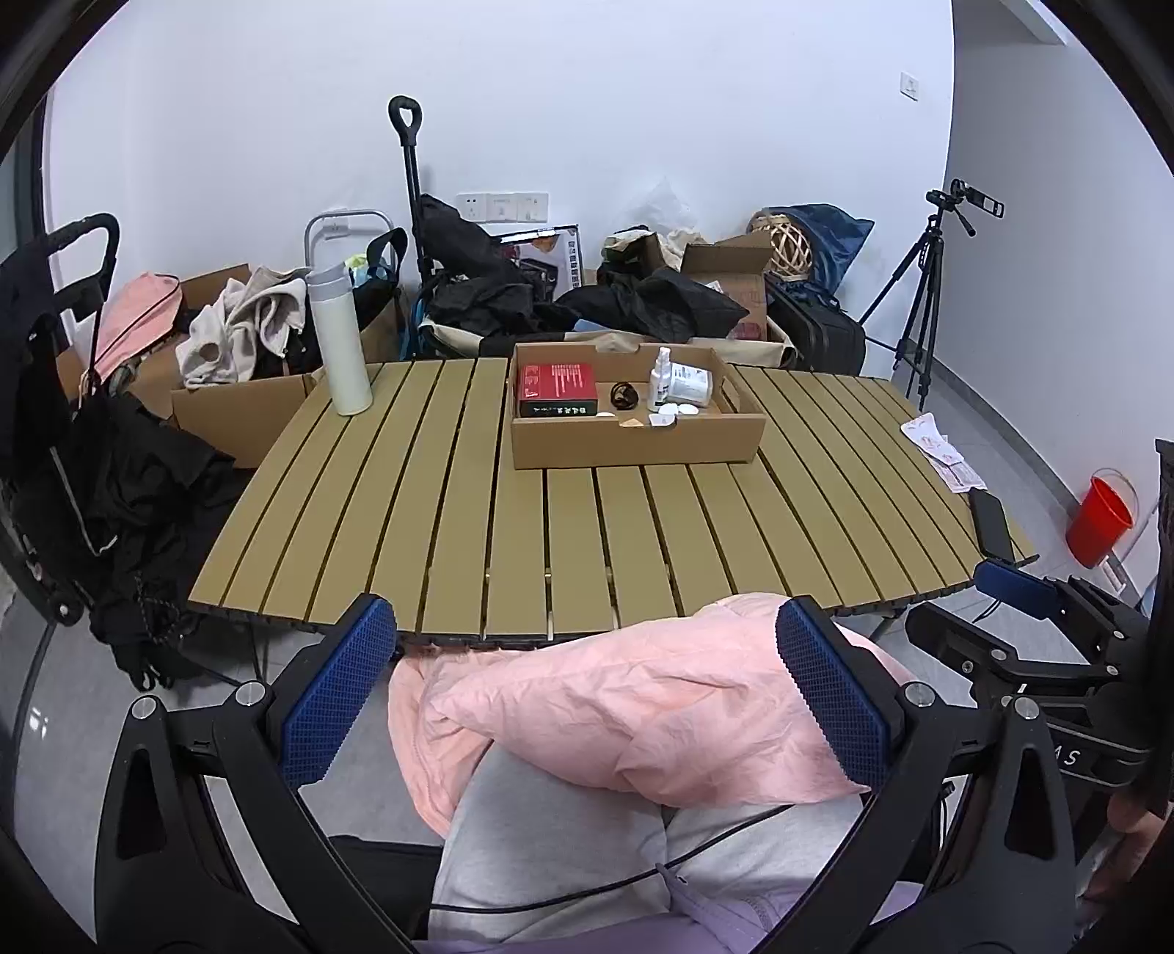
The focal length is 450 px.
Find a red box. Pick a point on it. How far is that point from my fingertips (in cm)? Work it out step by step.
Where the fingertips would meet: at (582, 585), depth ≈ 13.1 cm
Red box: at (555, 386), depth ≈ 61.5 cm
Forward = object depth - fingertip depth = 61.5 - 13.1 = 48.4 cm
Right of the fingertips ≈ -3.9 cm
Down from the fingertips ≈ -14.6 cm
Distance = sqrt(forward^2 + right^2 + down^2) = sqrt(48.4^2 + (-3.9)^2 + (-14.6)^2) = 50.7 cm
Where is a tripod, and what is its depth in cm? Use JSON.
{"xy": [925, 294], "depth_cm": 106.8}
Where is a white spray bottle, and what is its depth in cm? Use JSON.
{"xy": [661, 380], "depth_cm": 60.7}
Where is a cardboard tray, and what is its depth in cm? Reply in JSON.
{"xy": [632, 448], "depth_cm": 52.9}
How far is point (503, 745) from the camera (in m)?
0.283
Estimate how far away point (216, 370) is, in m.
0.673
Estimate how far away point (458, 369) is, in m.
0.727
